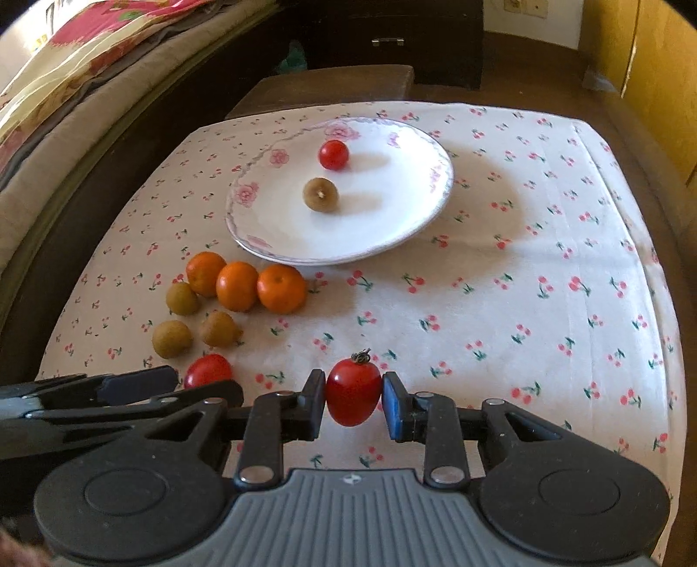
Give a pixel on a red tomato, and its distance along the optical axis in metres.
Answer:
(353, 391), 0.130 metres

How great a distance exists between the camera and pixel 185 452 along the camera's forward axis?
2.30 inches

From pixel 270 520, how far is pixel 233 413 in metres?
0.047

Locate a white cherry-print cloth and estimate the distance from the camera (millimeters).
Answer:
[522, 284], 199 millimeters

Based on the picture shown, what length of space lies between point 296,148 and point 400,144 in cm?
10.0

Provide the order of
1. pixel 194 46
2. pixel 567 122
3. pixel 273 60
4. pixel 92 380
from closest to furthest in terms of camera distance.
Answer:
pixel 92 380 → pixel 567 122 → pixel 194 46 → pixel 273 60

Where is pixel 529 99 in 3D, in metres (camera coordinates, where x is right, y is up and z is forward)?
(0.550, 0.629, 0.744)

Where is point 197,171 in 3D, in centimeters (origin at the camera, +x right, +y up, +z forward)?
(-18.9, 16.0, 34.1)

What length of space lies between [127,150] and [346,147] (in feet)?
1.106

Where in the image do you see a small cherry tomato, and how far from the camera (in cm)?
(333, 154), 26.5 cm

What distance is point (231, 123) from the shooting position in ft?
1.293

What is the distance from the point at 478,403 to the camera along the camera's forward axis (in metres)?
0.170

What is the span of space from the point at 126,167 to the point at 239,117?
0.184m

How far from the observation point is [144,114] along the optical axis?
0.364 metres

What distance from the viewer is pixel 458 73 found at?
0.746m

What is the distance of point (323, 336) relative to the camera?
20.7 cm

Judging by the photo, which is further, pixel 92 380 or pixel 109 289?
pixel 109 289

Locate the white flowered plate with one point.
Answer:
(392, 227)

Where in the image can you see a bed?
(65, 87)

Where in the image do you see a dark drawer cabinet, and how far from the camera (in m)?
(392, 39), 0.690 m

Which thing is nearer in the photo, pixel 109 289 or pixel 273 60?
pixel 109 289

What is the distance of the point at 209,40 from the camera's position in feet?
1.419

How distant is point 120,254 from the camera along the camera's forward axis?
11.26 inches
